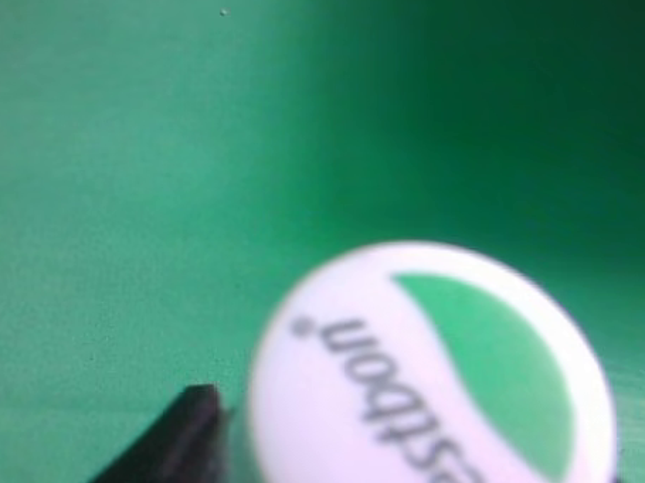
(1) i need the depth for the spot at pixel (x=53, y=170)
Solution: The camera is separated from the spot at pixel (x=53, y=170) by 308 mm.
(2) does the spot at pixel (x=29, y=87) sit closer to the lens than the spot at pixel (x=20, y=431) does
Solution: No
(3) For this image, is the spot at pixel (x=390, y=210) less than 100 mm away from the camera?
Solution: No
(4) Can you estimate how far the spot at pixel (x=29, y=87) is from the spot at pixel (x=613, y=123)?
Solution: distance from the spot at pixel (x=613, y=123) to the spot at pixel (x=29, y=87) is roughly 282 mm
